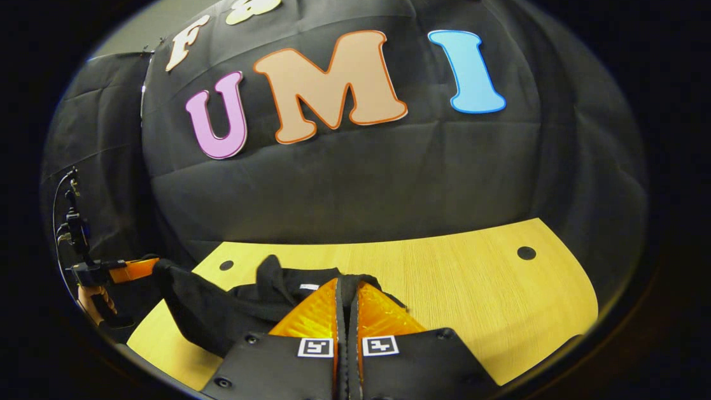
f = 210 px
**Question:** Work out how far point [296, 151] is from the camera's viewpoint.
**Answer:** 54.3 centimeters.

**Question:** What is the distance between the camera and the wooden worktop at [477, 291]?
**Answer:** 32.4 centimeters.

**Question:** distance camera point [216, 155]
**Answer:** 58.2 centimeters.

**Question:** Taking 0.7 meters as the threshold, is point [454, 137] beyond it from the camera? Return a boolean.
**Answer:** False

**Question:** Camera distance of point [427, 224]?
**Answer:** 57.3 centimeters.

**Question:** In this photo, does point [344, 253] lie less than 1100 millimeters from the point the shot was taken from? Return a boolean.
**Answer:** True

